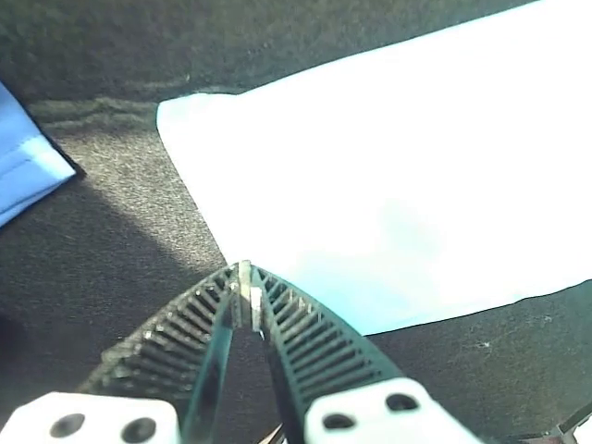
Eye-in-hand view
The spot at (302, 220) sits 19.5 centimeters from the camera.
The segment joining the spot at (378, 366) and the spot at (245, 424) has a length of 20.0 centimeters.
The spot at (378, 366) is at a depth of 8.8 centimeters.
